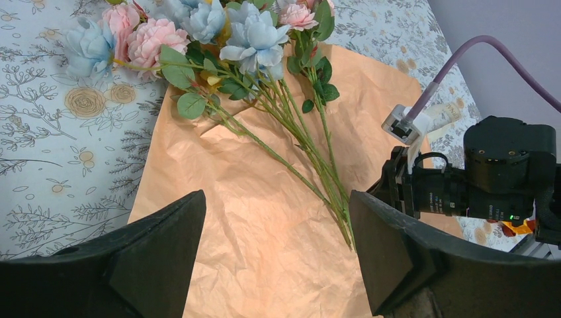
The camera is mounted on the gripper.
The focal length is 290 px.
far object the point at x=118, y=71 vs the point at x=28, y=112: point at x=118, y=71
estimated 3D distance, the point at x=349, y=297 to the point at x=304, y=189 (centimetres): 17.0
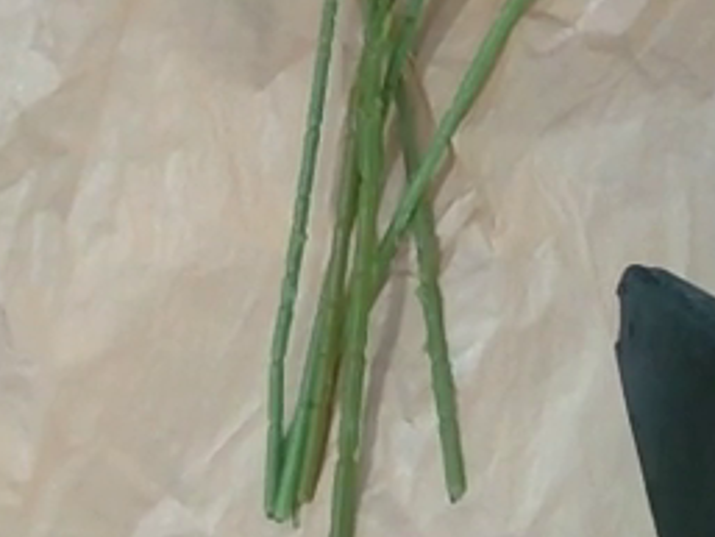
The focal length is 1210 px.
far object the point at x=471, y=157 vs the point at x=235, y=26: point at x=235, y=26
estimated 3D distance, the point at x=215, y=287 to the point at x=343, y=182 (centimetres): 7.5
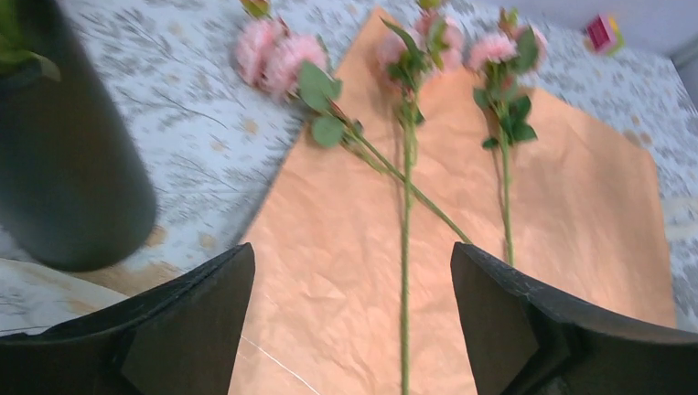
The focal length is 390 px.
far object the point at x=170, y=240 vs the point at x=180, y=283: point at x=170, y=240
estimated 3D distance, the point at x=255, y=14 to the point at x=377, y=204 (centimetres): 24.3
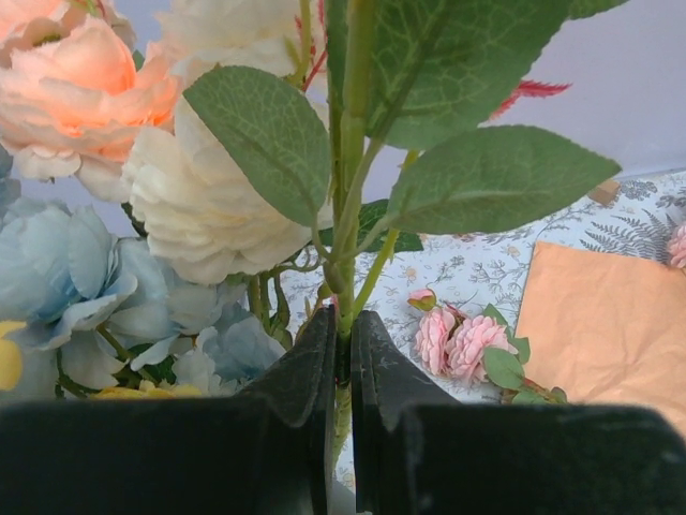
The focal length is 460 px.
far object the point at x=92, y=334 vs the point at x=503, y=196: point at x=92, y=334
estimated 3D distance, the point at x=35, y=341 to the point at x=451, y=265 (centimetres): 51.9
